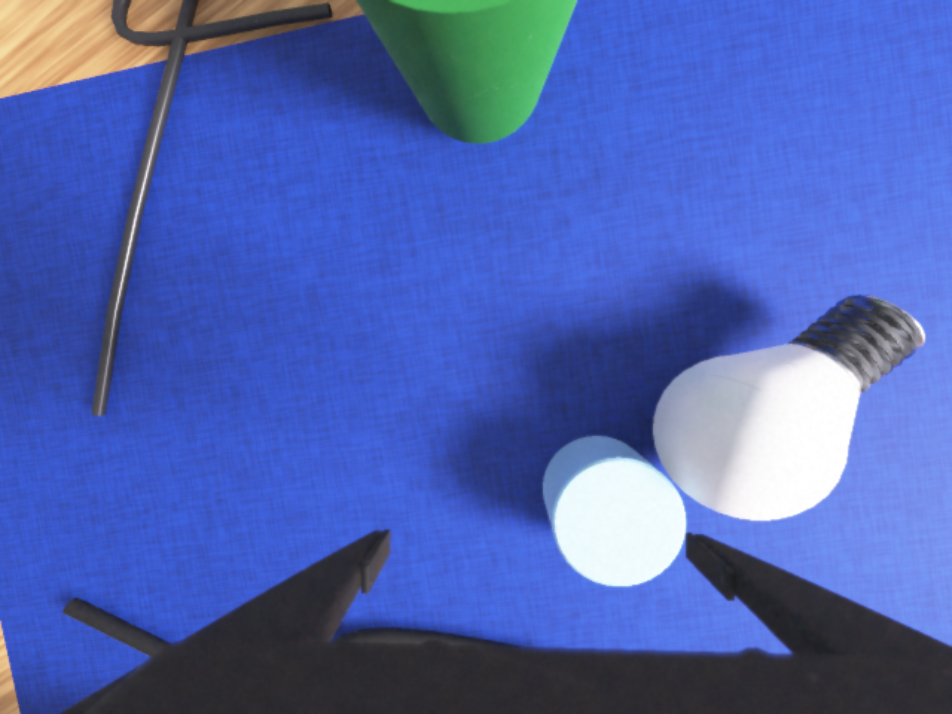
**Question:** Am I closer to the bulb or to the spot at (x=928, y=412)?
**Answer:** The bulb.

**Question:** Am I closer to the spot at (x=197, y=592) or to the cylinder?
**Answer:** The cylinder.

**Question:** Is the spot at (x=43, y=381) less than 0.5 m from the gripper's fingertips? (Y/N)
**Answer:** Y.

